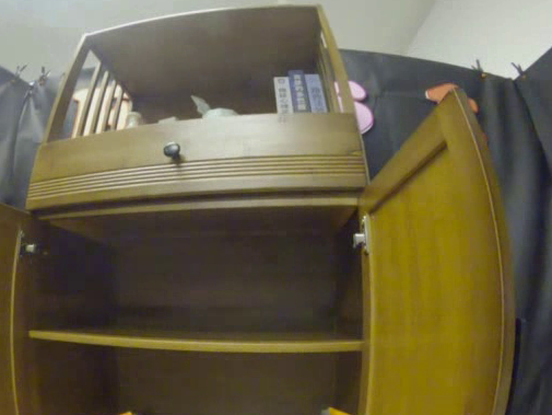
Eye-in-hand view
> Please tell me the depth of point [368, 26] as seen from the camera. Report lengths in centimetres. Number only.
225.3
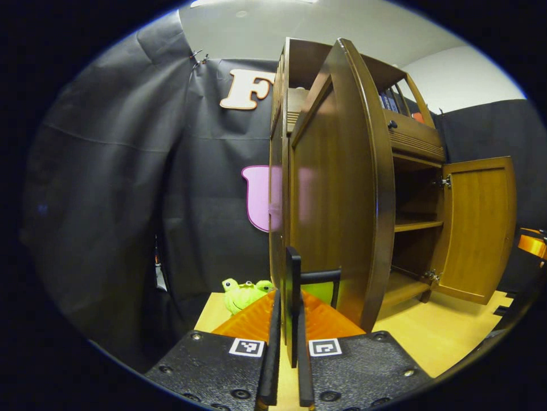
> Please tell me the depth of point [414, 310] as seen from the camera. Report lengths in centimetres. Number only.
14.9
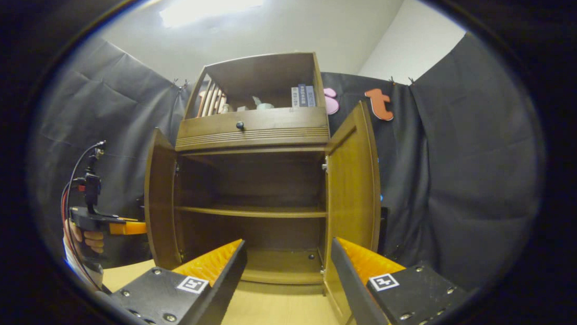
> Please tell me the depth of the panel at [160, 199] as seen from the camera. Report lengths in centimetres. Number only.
40.6
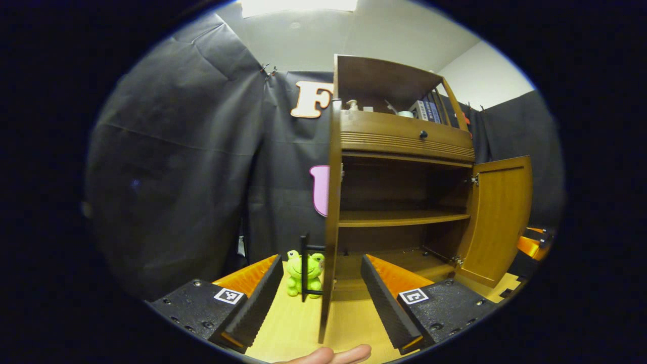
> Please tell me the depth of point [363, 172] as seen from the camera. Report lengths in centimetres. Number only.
27.9
